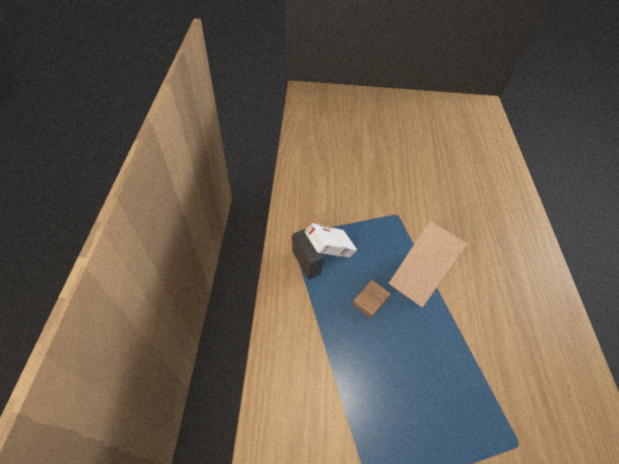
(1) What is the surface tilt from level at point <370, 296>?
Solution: 0°
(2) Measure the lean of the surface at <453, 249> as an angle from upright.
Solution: 42°
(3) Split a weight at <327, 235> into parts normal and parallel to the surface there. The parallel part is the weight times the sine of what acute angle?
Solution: 41°
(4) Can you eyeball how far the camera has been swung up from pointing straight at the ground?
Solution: 36°
